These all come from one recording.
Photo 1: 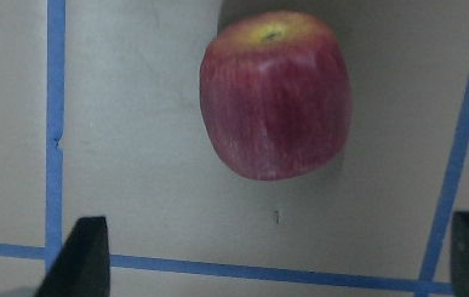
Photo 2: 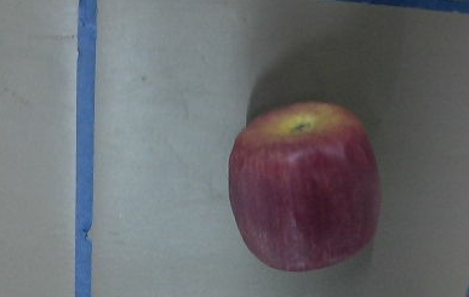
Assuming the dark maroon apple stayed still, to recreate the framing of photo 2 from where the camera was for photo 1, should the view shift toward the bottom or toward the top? toward the top
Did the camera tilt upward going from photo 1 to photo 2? yes
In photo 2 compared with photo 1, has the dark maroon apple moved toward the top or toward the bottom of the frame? toward the bottom
